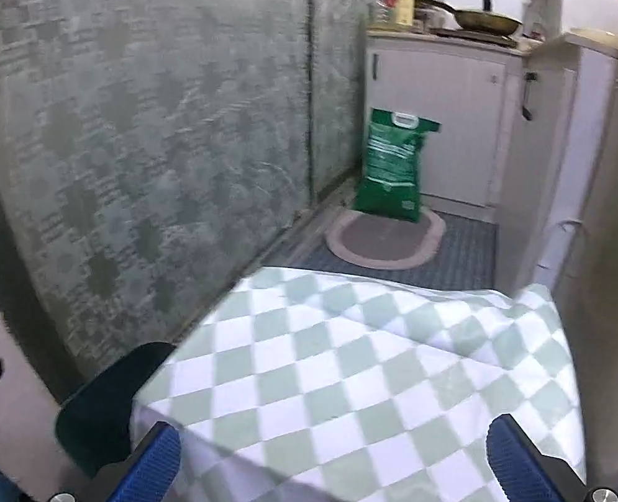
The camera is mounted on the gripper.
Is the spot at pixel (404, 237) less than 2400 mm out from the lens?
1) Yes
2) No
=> 1) Yes
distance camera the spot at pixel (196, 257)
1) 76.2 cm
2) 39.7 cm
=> 1) 76.2 cm
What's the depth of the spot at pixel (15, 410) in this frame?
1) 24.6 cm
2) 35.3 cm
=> 2) 35.3 cm
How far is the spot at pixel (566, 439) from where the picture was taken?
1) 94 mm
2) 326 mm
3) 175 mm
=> 3) 175 mm
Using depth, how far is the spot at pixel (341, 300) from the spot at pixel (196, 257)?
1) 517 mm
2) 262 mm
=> 1) 517 mm
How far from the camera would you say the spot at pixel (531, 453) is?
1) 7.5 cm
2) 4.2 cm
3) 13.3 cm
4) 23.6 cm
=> 1) 7.5 cm
